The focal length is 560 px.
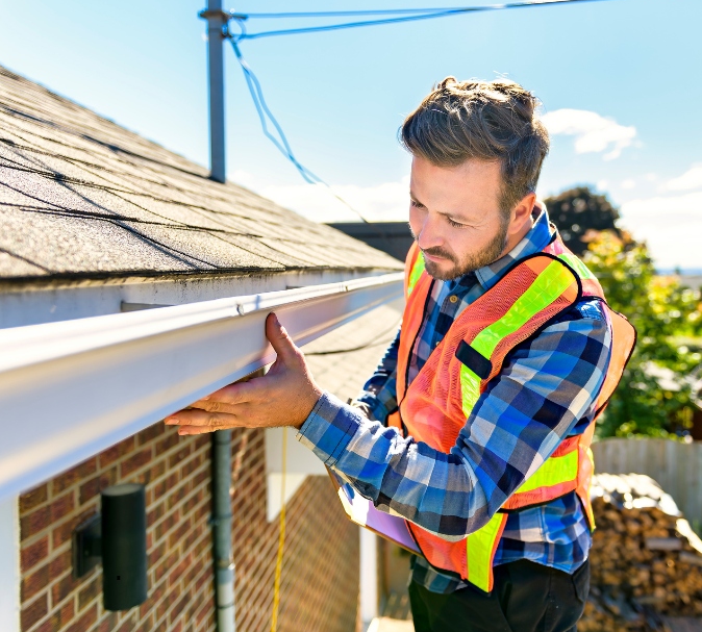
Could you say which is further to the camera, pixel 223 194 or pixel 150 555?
pixel 223 194

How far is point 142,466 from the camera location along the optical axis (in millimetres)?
2565

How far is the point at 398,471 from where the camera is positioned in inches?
48.6

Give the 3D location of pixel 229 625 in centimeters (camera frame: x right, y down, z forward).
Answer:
(-72, 183, 331)

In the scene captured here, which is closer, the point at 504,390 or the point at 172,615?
the point at 504,390

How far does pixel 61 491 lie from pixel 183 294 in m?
1.43

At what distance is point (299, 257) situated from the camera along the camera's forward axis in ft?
6.89

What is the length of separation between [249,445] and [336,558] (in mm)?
3884

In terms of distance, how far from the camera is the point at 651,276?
33.0 ft

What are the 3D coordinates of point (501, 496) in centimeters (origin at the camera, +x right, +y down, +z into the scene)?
(33, 39, 122)

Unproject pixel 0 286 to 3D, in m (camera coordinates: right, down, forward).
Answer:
(-0.41, -0.03, 0.66)

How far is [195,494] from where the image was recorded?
10.2ft

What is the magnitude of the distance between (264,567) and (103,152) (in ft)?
10.4

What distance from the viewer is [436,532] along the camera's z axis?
1245mm

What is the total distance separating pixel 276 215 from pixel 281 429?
160cm

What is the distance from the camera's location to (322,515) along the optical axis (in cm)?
644

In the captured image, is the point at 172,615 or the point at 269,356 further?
the point at 172,615

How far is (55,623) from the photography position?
2.04 meters

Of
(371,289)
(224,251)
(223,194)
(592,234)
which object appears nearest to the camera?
(224,251)

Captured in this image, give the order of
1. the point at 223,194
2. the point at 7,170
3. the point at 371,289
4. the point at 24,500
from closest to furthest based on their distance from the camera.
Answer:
the point at 7,170 → the point at 24,500 → the point at 371,289 → the point at 223,194

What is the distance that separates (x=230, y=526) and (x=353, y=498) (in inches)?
75.7

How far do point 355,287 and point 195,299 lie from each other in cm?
101

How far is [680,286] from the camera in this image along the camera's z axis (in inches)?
397
